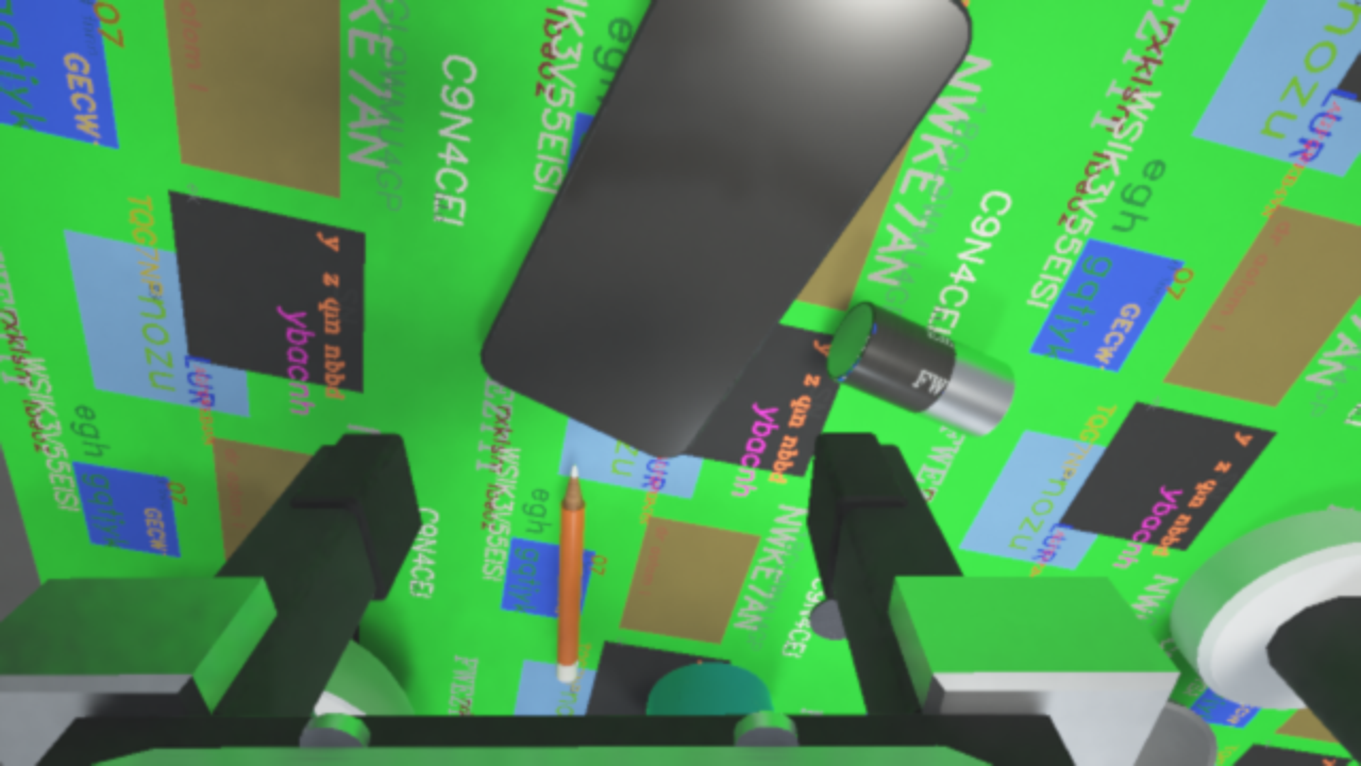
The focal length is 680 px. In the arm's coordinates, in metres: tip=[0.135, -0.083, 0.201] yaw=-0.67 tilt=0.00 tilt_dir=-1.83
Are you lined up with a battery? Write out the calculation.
Battery: at (919, 371)
Going straight down, the gripper lands at: (642, 259)
Gap right in the image: about 0.080 m
Gap up in the image: about -0.027 m
Image right, in the arm's axes = (cos(yaw), sin(yaw)) = (cos(-0.67), sin(-0.67)) = (0.784, -0.621)
Image up, in the arm's axes = (-sin(yaw), cos(yaw)) = (0.621, 0.784)
Move = gap right * image right + gap up * image up = 0.080 * (0.784, -0.621) + (-0.027) * (0.621, 0.784) = (0.046, -0.071) m
New position = tip + move = (0.135, -0.083) + (0.046, -0.071) = (0.181, -0.154) m
Length of the move = sqrt(0.046^2 + (-0.071)^2) = 0.085 m
Lined up (within 0.02 m)? 0.085 >= 0.02, so no
